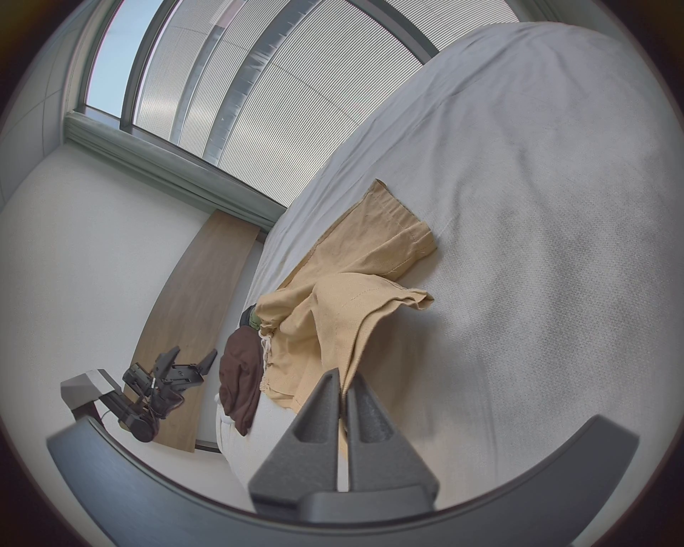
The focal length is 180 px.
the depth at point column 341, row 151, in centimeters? Roughly 79.2 cm.
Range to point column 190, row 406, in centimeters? I'd say 60.4 cm.
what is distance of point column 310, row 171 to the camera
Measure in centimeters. It's 116.0 cm away.
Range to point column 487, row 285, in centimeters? 13.1 cm.
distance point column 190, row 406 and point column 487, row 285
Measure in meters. That's roughly 1.146 m.
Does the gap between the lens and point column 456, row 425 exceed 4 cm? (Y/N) Y.
